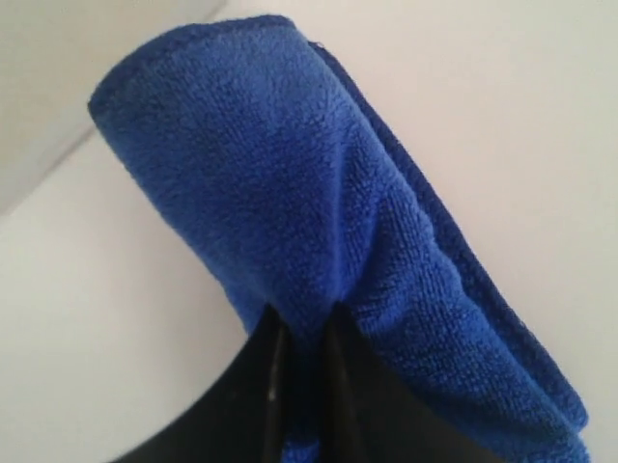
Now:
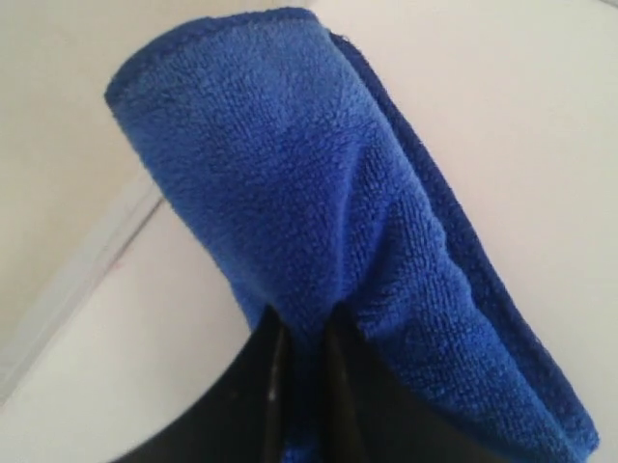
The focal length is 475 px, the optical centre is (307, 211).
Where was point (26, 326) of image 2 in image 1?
out of view
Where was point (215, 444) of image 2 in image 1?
on the gripper
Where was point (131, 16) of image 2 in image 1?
out of view
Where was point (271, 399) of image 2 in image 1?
on the gripper
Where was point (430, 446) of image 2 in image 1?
on the gripper
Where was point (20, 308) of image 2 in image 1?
out of view
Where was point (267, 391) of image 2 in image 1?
on the gripper
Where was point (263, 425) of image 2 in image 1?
on the gripper
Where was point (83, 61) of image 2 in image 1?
out of view
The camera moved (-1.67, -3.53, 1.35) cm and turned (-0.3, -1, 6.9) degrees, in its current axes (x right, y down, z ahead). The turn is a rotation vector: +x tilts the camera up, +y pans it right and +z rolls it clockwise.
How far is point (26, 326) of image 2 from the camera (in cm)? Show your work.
Match in image 1: out of view, so can't triangulate
Depth ~ 16.7 cm
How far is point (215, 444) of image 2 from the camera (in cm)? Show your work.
Match in image 1: it moves with the camera, so can't triangulate
Depth ~ 6.5 cm
